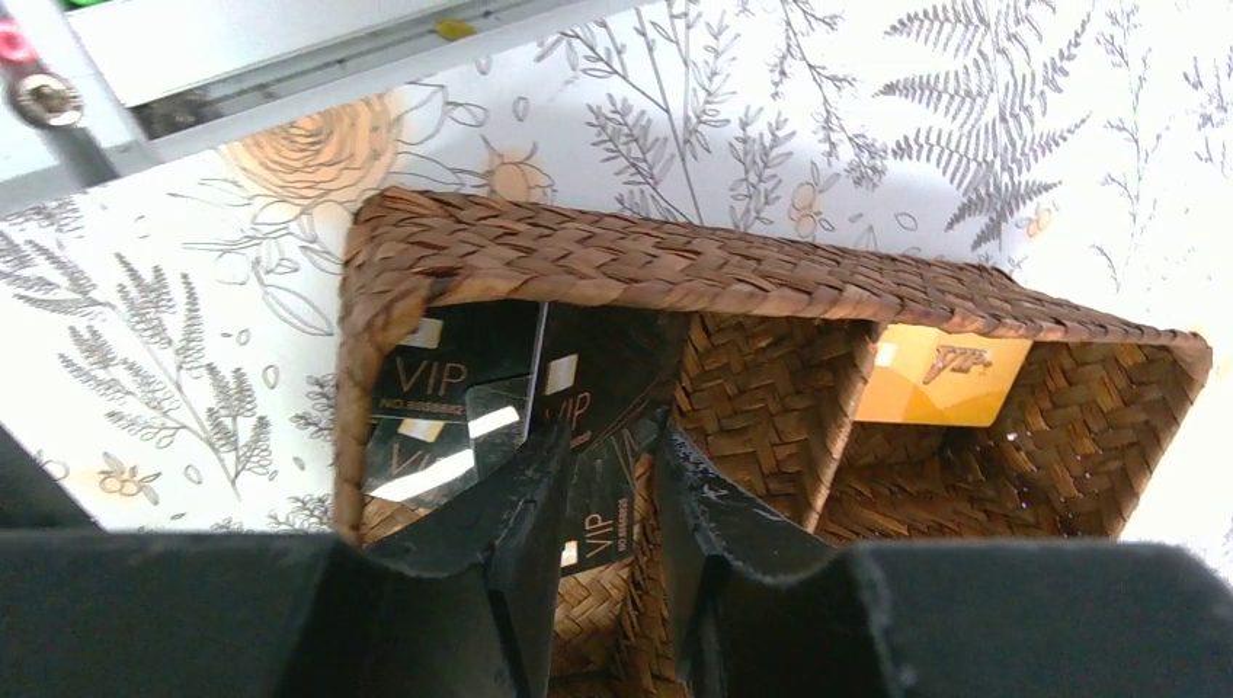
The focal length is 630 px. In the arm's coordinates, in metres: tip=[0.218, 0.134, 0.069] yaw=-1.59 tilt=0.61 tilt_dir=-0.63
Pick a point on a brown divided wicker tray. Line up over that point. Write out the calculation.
Brown divided wicker tray: at (794, 301)
Where the gripper would land: (557, 366)
Offset right in the image ~ 0.031 m
Offset up in the image ~ 0.036 m
Image right, in the arm's axes = (cos(yaw), sin(yaw)) = (cos(-1.59), sin(-1.59)) = (-0.019, -1.000)
Image up, in the arm's axes = (-sin(yaw), cos(yaw)) = (1.000, -0.019)
Move = offset right * image right + offset up * image up = 0.031 * (-0.019, -1.000) + 0.036 * (1.000, -0.019) = (0.035, -0.032) m
Goal = tip + move = (0.218, 0.134) + (0.035, -0.032) = (0.253, 0.102) m
Length of the move = sqrt(0.035**2 + (-0.032)**2) = 0.047 m
Lined up already (within 0.02 m)? 0.047 >= 0.02, so no
